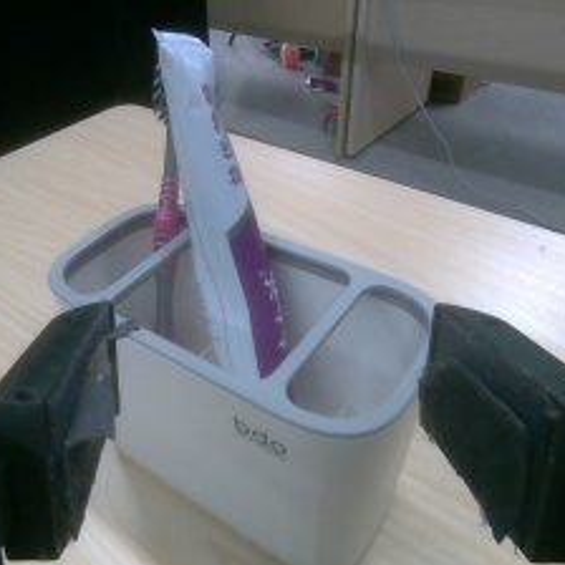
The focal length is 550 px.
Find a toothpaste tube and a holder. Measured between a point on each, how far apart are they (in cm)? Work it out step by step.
Toothpaste tube: at (230, 266), depth ≈ 22.0 cm
Holder: at (278, 447), depth ≈ 17.6 cm
Offset in the image plane ≈ 6.3 cm
Depth offset = 22.0 - 17.6 = 4.4 cm
Total distance = sqrt(offset in the image plane^2 + depth offset^2) = sqrt(6.3^2 + 4.4^2) = 7.7 cm
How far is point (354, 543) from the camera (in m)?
0.221
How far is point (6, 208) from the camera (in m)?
0.488
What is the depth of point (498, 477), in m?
0.076
